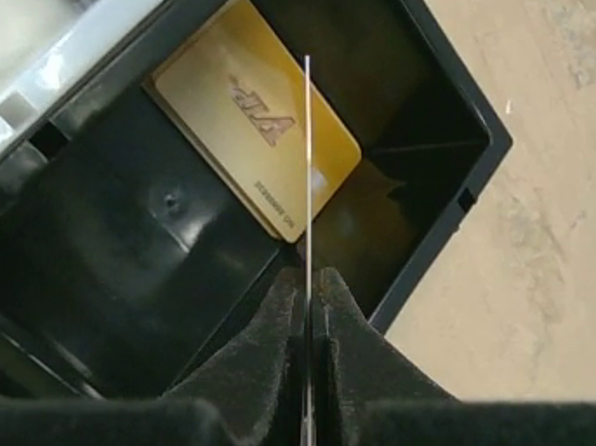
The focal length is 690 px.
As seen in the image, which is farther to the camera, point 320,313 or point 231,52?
point 231,52

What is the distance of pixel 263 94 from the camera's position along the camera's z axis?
0.890 ft

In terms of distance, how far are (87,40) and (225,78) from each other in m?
0.10

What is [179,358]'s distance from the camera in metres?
0.26

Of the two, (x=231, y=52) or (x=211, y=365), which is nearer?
(x=211, y=365)

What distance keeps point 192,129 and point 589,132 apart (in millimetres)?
267

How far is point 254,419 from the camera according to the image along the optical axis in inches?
2.83

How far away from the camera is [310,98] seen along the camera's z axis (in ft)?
0.93

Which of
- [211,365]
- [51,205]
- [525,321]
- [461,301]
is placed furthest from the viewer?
[525,321]

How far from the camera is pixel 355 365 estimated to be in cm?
9.0

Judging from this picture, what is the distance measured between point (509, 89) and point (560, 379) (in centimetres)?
17.2

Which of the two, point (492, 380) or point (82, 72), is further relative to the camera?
point (492, 380)

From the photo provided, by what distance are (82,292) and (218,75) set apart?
9.4 cm

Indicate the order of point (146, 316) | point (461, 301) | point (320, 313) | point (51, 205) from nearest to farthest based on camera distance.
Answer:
point (320, 313) → point (51, 205) → point (146, 316) → point (461, 301)

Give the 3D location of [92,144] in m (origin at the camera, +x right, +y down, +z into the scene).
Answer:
(-0.072, -0.028, 0.240)

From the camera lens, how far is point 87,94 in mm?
164

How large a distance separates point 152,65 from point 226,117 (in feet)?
0.29

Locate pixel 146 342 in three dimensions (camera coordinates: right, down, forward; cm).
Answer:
(-5.6, 4.4, 25.4)

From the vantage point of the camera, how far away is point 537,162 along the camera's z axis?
38.3 centimetres

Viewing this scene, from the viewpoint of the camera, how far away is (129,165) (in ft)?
0.82

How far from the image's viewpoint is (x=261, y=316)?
0.11 metres

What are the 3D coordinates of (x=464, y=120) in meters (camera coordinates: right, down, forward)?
(0.061, -0.037, 0.247)

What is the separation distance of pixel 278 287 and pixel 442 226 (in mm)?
118
